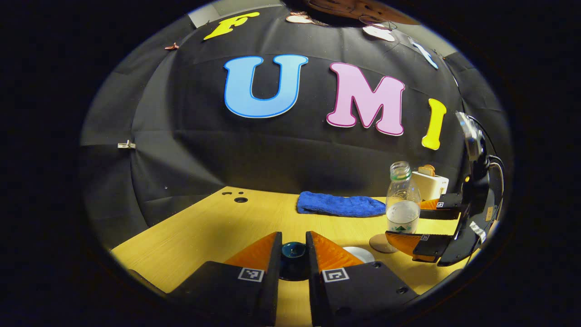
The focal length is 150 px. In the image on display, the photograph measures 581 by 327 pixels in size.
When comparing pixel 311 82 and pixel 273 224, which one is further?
pixel 311 82

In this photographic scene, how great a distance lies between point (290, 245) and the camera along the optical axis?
0.391ft

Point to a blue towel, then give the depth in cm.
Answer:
(340,205), 50.3 cm

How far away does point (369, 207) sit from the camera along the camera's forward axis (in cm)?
45.9

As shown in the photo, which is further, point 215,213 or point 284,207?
point 284,207

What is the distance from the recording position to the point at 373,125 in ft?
1.573

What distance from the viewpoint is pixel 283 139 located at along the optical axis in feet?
1.726

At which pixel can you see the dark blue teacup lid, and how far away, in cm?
(293,260), 10.3 cm

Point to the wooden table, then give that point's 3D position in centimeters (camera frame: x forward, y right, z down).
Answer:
(217, 227), at (32.6, -19.8, 18.8)

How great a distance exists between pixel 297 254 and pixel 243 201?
45.5 cm

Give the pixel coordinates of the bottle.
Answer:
(401, 200)

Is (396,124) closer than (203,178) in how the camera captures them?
Yes

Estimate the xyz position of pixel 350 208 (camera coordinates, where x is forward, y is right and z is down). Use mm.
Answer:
(477, 216, 174)

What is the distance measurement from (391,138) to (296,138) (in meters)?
0.399

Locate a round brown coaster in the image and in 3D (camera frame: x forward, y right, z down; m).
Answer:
[379,243], at (0.264, 0.223, 0.221)

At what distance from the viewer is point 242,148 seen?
0.551 metres

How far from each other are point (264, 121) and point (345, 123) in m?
0.296

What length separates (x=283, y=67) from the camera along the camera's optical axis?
421 mm

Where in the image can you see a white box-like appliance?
(430, 182)

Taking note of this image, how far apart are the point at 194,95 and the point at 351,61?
665mm

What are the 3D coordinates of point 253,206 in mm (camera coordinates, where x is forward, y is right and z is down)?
(490, -132, 166)

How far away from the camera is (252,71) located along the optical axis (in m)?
0.422

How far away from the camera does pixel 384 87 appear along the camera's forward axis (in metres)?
0.415
